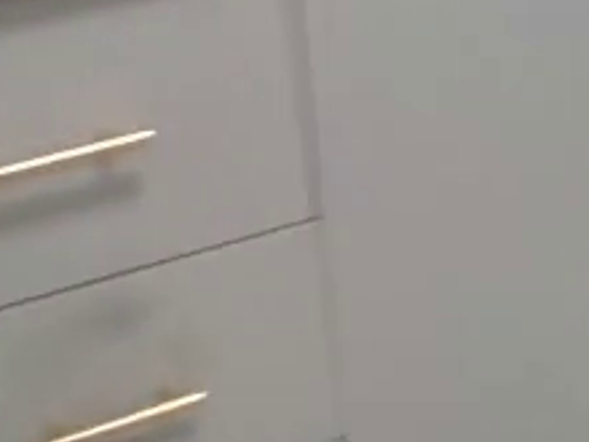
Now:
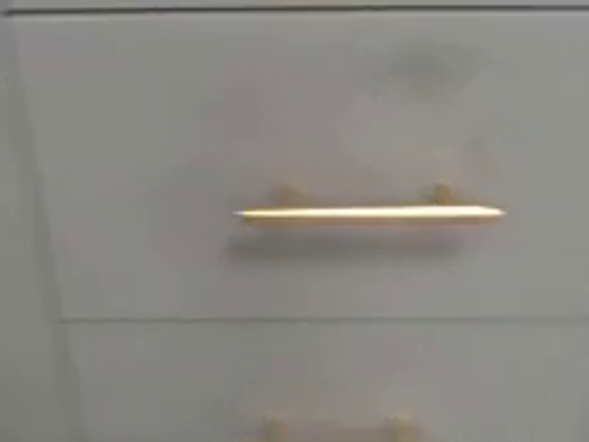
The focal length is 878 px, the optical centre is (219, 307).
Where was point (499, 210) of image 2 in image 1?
[206, 392]
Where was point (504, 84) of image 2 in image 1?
[177, 310]
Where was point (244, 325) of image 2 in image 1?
out of view
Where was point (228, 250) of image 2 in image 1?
out of view
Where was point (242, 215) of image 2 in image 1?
out of view
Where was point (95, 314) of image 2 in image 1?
out of view
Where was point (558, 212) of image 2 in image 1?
[252, 380]
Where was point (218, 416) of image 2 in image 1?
out of view
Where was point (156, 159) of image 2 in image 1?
out of view
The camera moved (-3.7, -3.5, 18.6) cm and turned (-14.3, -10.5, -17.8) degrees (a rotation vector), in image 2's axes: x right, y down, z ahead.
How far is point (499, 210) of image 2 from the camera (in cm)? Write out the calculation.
In image 1: (206, 392)
Lens distortion: small
Corrected for the turn = (206, 392) rotated by (14.3, 10.5, 17.8) degrees = (375, 191)
Shift in x = 375 - 499 = -124 px
Pixels from centre = 375 - 219 = 156 px
Depth = (focal length · move right - pixels from centre · move ahead) / shift = (878 · (-3.7) - 156 · 18.6) / (-124) = (-3248.6 - 2901.6) / (-124) = -6150.2 / (-124) = 49.6 cm
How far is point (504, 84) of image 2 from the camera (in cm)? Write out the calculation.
In image 1: (177, 310)
Lens distortion: small
Corrected for the turn = (177, 310) rotated by (14.3, 10.5, 17.8) degrees = (374, 100)
Shift in x = 374 - 504 = -130 px
Pixels from centre = 374 - 219 = 155 px
Depth = (focal length · move right - pixels from centre · move ahead) / shift = (878 · (-3.7) - 155 · 18.6) / (-130) = (-3248.6 - 2883) / (-130) = -6131.6 / (-130) = 47.2 cm
